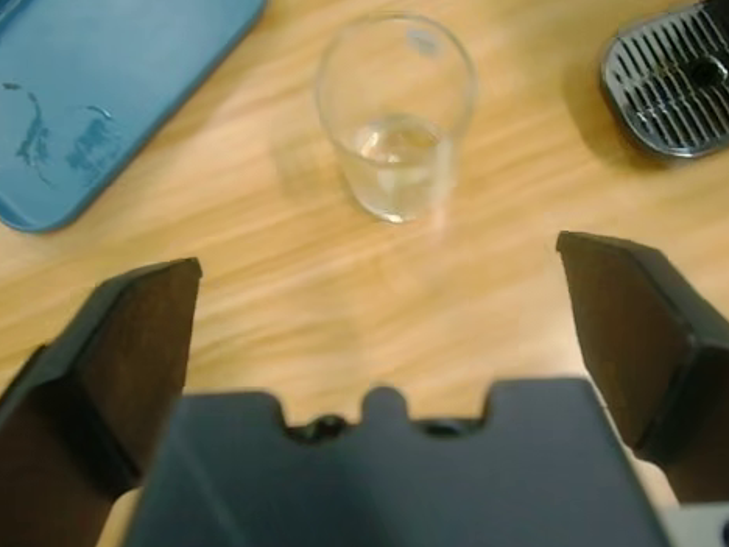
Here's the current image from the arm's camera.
Prompt: Looking at this photo, is point (373, 116) or point (421, 395) farther from where the picture was taken?
Response: point (373, 116)

Prompt: What depth would a depth sensor at the camera report for point (351, 407)?
Response: 26.1 centimeters

Prompt: Does point (693, 63) or the blue tray seen at (91, 75) sit farther from the camera?
Response: the blue tray seen at (91, 75)

Prompt: How much distance separates the camera from point (545, 259)?
Response: 26.5 centimeters

